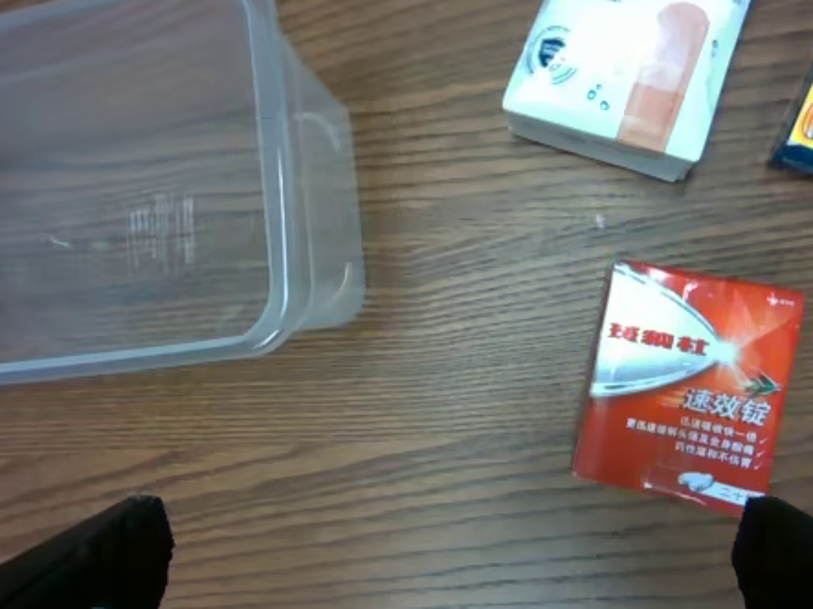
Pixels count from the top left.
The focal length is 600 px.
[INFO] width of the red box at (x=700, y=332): 3 inches
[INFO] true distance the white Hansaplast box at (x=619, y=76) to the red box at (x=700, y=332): 4 inches
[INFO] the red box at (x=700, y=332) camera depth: 9 inches
